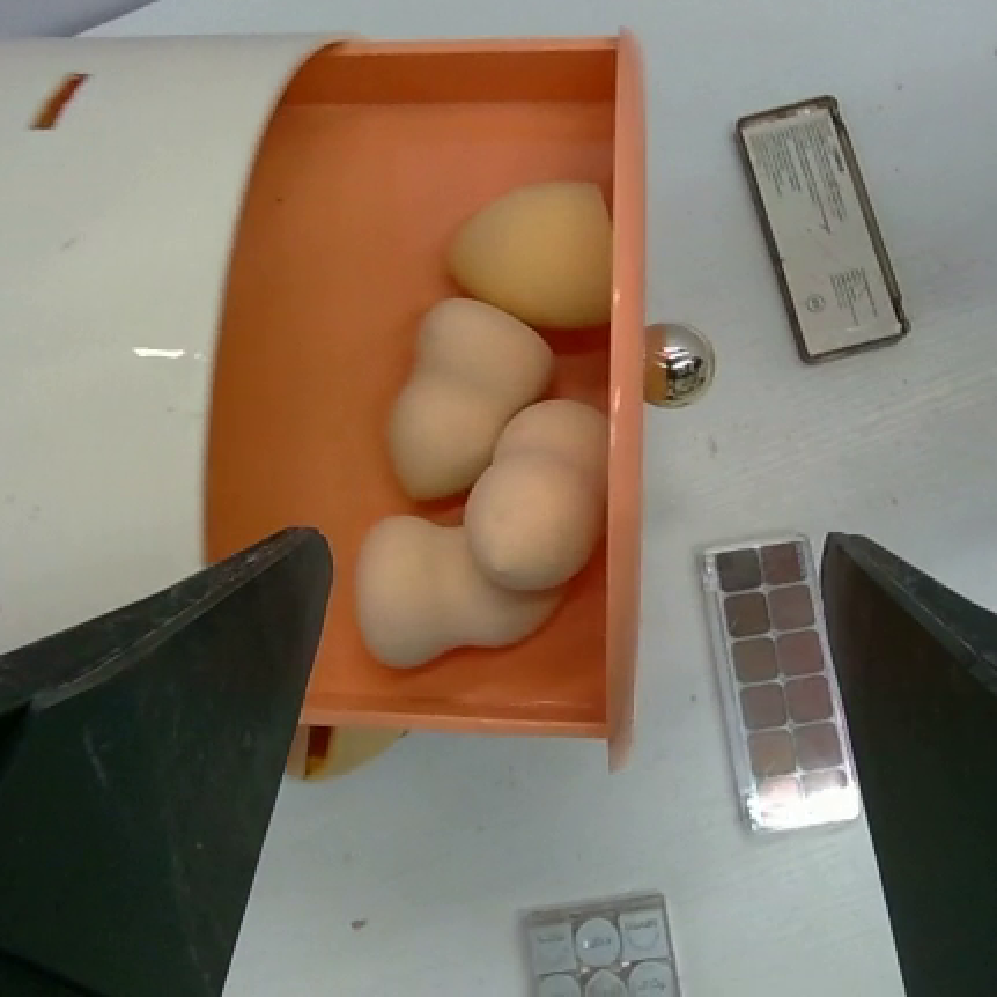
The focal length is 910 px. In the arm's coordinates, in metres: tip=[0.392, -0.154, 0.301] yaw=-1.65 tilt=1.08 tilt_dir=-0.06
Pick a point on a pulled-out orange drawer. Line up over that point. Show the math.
Pulled-out orange drawer: pixel (438, 119)
Where the gripper would land: (600, 582)
Offset right in the image ≈ -0.049 m
Offset up in the image ≈ 0.142 m
Image right, in the arm's axes = (cos(yaw), sin(yaw)) = (cos(-1.65), sin(-1.65)) = (-0.079, -0.997)
Image up, in the arm's axes = (-sin(yaw), cos(yaw)) = (0.997, -0.079)
Move = offset right × image right + offset up × image up = -0.049 × (-0.079, -0.997) + 0.142 × (0.997, -0.079) = (0.145, 0.038) m
New position = tip + move = (0.392, -0.154) + (0.145, 0.038) = (0.537, -0.116) m
Length of the move = √(0.145² + 0.038²) = 0.150 m
Already lined up (within 0.02 m)? 0.150 ≥ 0.02, so no
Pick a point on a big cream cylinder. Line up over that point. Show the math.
Big cream cylinder: pixel (42, 350)
Where the gripper would land: (600, 582)
Offset right in the image ≈ -0.121 m
Offset up in the image ≈ 0.049 m
Image right, in the arm's axes = (cos(yaw), sin(yaw)) = (cos(-1.65), sin(-1.65)) = (-0.079, -0.997)
Image up, in the arm's axes = (-sin(yaw), cos(yaw)) = (0.997, -0.079)
Move = offset right × image right + offset up × image up = -0.121 × (-0.079, -0.997) + 0.049 × (0.997, -0.079) = (0.058, 0.117) m
New position = tip + move = (0.392, -0.154) + (0.058, 0.117) = (0.450, -0.037) m
Length of the move = √(0.058² + 0.117²) = 0.131 m
Already lined up (within 0.02 m)? 0.131 ≥ 0.02, so no
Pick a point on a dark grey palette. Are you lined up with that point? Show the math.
Dark grey palette: pixel (822, 227)
Where the gripper would land: (600, 582)
Offset right in the image ≈ 0.099 m
Offset up in the image ≈ 0.179 m
Image right, in the arm's axes = (cos(yaw), sin(yaw)) = (cos(-1.65), sin(-1.65)) = (-0.079, -0.997)
Image up, in the arm's axes = (-sin(yaw), cos(yaw)) = (0.997, -0.079)
Move = offset right × image right + offset up × image up = 0.099 × (-0.079, -0.997) + 0.179 × (0.997, -0.079) = (0.171, -0.113) m
New position = tip + move = (0.392, -0.154) + (0.171, -0.113) = (0.563, -0.267) m
Length of the move = √(0.171² + (-0.113)²) = 0.205 m
Lined up (within 0.02 m)? 0.205 ≥ 0.02, so no
